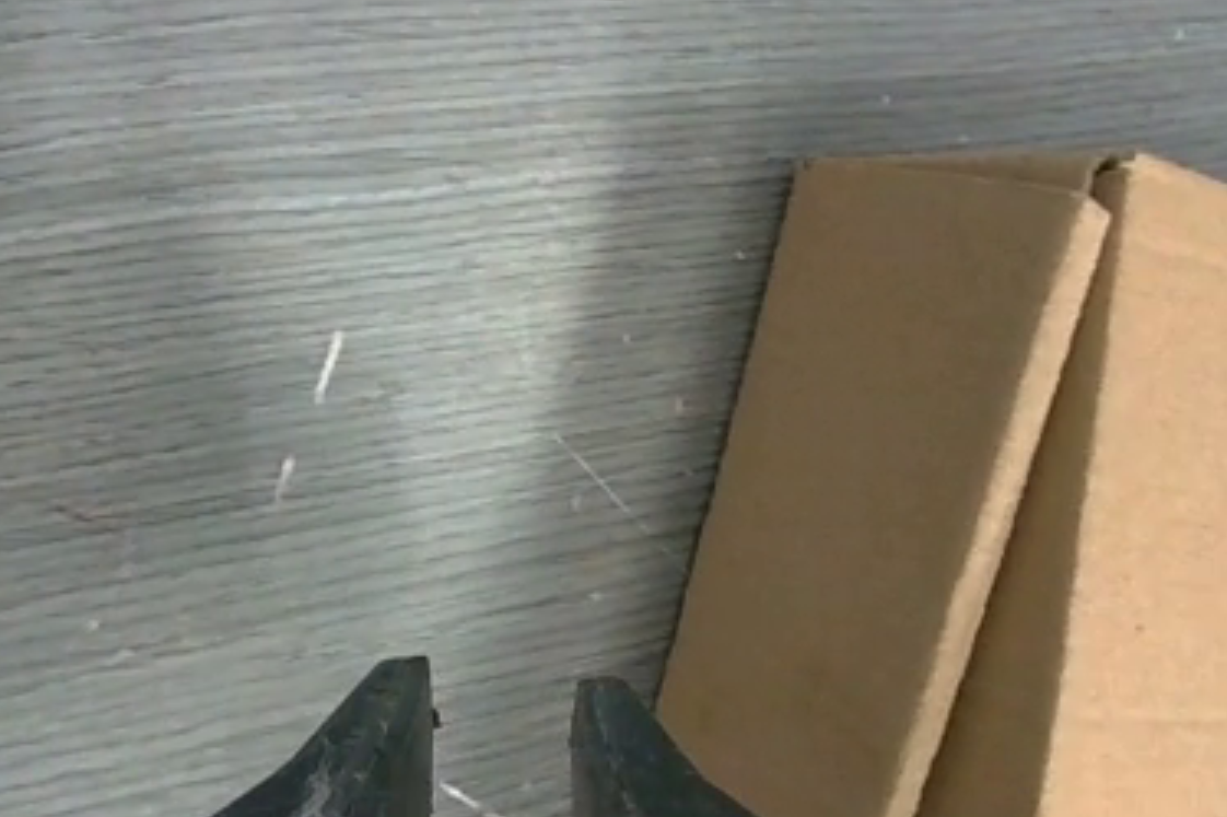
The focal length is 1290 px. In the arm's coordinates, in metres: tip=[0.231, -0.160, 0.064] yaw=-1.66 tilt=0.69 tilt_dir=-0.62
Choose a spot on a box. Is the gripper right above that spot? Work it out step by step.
Box: at (1130, 549)
Going straight down, the gripper lands at: (353, 541)
Error right in the picture ≈ 0.077 m
Error up in the picture ≈ 0.012 m
Picture right, in the arm's axes = (cos(yaw), sin(yaw)) = (cos(-1.66), sin(-1.66)) = (-0.089, -0.996)
Picture up, in the arm's axes = (-sin(yaw), cos(yaw)) = (0.996, -0.089)
Move = error right × picture right + error up × picture up = 0.077 × (-0.089, -0.996) + 0.012 × (0.996, -0.089) = (0.005, -0.078) m
Goal = tip + move = (0.231, -0.160) + (0.005, -0.078) = (0.236, -0.238) m
Distance to move = √(0.005² + (-0.078)²) = 0.078 m
Lined up (within 0.02 m)? 0.078 ≥ 0.02, so no
